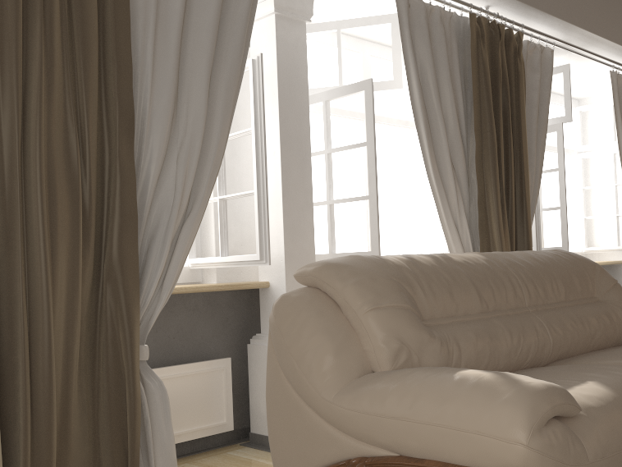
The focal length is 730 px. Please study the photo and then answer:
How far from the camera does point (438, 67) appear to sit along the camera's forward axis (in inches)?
151

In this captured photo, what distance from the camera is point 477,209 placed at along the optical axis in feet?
13.2

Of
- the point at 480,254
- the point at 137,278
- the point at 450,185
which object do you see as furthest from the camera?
the point at 450,185

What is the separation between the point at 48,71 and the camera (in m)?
2.29

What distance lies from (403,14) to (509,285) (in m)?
1.56

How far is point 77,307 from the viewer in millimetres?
2329

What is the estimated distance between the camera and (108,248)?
2429 mm

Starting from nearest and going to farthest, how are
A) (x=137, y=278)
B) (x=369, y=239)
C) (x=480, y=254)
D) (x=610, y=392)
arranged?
(x=610, y=392) → (x=137, y=278) → (x=480, y=254) → (x=369, y=239)

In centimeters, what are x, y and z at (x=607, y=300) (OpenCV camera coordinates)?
(135, 31, 324)

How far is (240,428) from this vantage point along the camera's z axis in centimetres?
368

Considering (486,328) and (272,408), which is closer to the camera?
(272,408)

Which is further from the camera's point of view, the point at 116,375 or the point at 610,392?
the point at 116,375

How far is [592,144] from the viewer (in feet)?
21.5

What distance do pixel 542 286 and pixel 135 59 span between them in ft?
5.90

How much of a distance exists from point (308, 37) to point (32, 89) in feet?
7.67

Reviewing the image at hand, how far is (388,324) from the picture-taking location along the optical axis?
2208 mm

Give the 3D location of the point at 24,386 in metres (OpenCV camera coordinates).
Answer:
(-0.83, 0.45, 2.16)

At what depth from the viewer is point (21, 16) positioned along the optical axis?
7.37 ft

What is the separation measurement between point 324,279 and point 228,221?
1.44m

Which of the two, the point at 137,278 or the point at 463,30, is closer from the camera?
the point at 137,278

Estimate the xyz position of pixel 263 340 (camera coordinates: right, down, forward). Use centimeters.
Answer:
(-23, 52, 353)

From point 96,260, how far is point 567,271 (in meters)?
1.96

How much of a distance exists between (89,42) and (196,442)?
6.44ft
